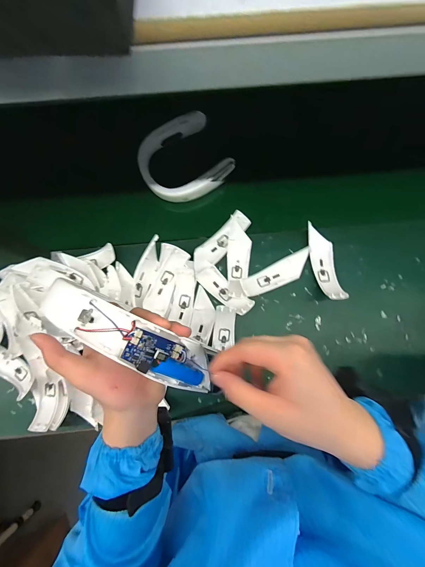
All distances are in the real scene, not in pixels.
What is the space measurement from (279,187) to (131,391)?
76.8cm

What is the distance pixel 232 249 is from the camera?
0.634 metres

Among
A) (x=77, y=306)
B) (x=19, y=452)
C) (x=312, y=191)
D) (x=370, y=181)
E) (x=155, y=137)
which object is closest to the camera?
(x=77, y=306)

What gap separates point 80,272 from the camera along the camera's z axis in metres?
0.602

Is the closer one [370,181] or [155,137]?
[155,137]

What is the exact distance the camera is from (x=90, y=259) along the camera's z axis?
631mm

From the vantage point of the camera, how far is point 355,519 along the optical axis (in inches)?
9.22

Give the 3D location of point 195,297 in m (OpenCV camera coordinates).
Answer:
(-0.038, 0.031, 0.597)

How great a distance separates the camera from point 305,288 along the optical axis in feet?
2.071

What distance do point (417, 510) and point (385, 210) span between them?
680 mm

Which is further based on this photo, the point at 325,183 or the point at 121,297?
the point at 325,183

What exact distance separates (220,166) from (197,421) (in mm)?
537

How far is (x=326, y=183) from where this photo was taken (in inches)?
31.58

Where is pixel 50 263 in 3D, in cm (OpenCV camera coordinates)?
(-33.7, -4.1, 57.3)

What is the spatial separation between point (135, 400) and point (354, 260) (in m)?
0.591

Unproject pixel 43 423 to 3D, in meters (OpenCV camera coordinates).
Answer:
(-0.330, 0.274, 0.540)

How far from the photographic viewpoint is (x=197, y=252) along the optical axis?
620mm

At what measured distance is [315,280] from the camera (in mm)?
635

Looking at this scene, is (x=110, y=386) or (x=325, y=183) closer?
(x=110, y=386)

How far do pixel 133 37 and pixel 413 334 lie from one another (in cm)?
72.2

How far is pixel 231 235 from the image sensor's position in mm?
631

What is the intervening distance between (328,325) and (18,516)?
1.513 meters

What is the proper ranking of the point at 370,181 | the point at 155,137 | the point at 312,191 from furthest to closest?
the point at 312,191, the point at 370,181, the point at 155,137
